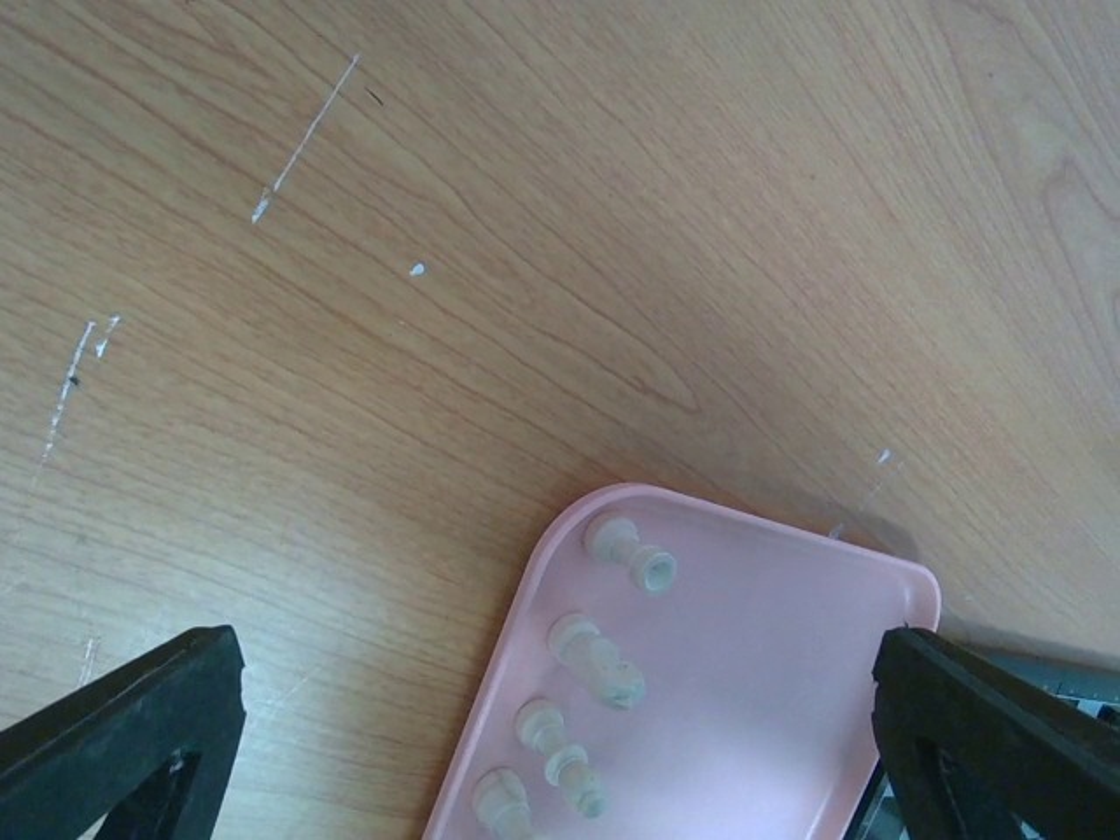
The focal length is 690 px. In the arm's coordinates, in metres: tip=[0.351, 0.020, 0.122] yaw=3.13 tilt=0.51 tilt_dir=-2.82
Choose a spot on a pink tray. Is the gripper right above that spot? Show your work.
Pink tray: at (748, 742)
Going straight down, the gripper lands at: (375, 456)
Error right in the picture ≈ 0.148 m
Error up in the picture ≈ -0.152 m
Picture right, in the arm's axes = (cos(yaw), sin(yaw)) = (cos(3.13), sin(3.13)) = (-1.000, 0.012)
Picture up, in the arm's axes = (-sin(yaw), cos(yaw)) = (-0.012, -1.000)
Move = error right × picture right + error up × picture up = 0.148 × (-1.000, 0.012) + (-0.152) × (-0.012, -1.000) = (-0.146, 0.154) m
Goal = tip + move = (0.351, 0.020) + (-0.146, 0.154) = (0.205, 0.174) m
Distance to move = √((-0.146)² + 0.154²) = 0.212 m
Lined up (within 0.02 m)? 0.212 ≥ 0.02, so no
